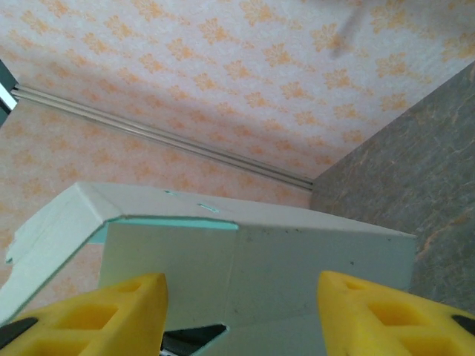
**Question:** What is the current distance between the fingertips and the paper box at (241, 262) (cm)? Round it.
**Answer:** roughly 2 centimetres

